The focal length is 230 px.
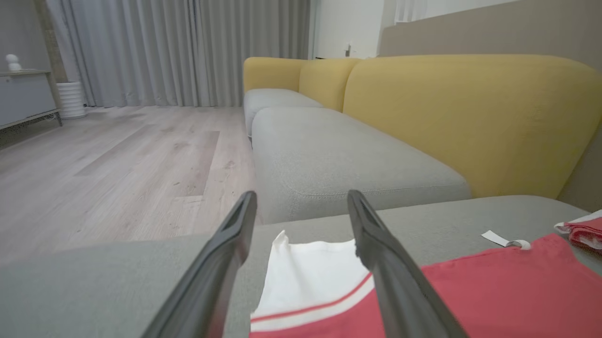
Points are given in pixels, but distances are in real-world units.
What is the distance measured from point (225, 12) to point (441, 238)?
357.4 cm

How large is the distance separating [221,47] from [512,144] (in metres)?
3.37

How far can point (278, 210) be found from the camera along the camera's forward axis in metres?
0.56

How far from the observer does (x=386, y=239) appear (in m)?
0.08

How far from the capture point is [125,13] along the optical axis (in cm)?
261.4

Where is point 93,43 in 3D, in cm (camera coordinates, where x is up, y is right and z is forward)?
(164.4, -250.1, 263.9)

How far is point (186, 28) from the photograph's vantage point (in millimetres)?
2842

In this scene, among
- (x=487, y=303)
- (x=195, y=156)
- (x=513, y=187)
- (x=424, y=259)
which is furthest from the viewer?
(x=195, y=156)

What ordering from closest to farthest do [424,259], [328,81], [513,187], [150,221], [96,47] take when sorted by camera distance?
[424,259]
[513,187]
[150,221]
[328,81]
[96,47]

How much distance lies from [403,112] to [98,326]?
108.0 centimetres

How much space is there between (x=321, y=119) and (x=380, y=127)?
311mm

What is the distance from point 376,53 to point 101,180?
75.49 inches

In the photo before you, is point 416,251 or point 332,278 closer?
point 332,278

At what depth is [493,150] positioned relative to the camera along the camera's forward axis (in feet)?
2.05

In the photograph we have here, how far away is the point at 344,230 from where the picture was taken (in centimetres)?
34.6

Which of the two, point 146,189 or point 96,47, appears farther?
point 96,47

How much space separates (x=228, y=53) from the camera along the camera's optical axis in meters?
3.08

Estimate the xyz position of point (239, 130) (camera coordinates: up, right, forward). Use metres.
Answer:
(0.462, -0.584, 2.198)

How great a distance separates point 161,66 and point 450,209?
361.0 centimetres

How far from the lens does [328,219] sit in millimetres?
384

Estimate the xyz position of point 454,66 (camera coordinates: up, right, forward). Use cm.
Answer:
(38.5, 52.4, 76.4)

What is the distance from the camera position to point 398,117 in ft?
3.30

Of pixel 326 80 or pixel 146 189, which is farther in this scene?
pixel 326 80
